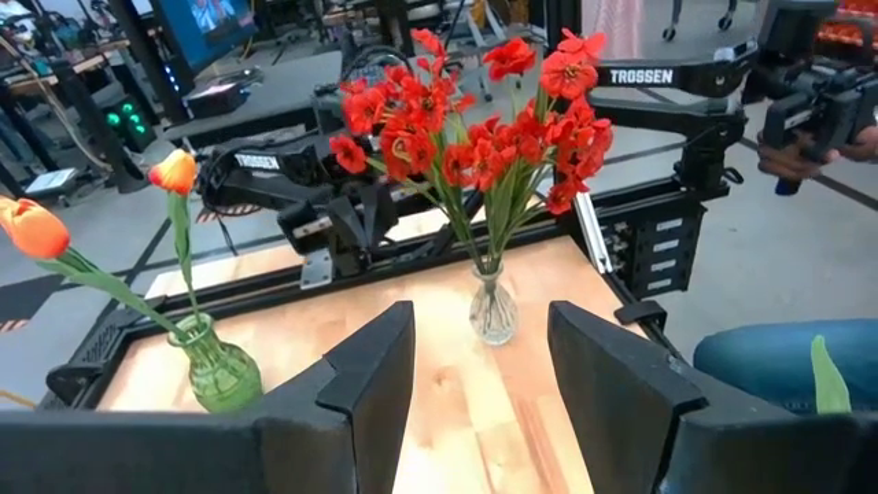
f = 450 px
<question>What vertical jog, in the tool frame, puts the fingertips in line with the red bloom at pixel (511,59)?
1. up by 8 cm 2. down by 8 cm</question>
<answer>1. up by 8 cm</answer>
<question>If the hand keeps moving straight where it points, how far until the fingertips are level with the orange tulip at pixel (174,172)?
1. 83 cm 2. 134 cm 3. 51 cm 4. 31 cm</question>
<answer>4. 31 cm</answer>
<question>Along the direction of approach, how far does the red bloom at pixel (511,59) lie ahead of the tips?
1. 27 cm 2. 60 cm</question>
<answer>1. 27 cm</answer>
<question>gripper to the orange tulip at pixel (174,172): go left or go right?
1. left 2. right</question>
<answer>1. left</answer>
<question>How much left-right adjustment before the fingers are lined up with the red bloom at pixel (511,59)?
1. left by 4 cm 2. right by 4 cm</question>
<answer>2. right by 4 cm</answer>
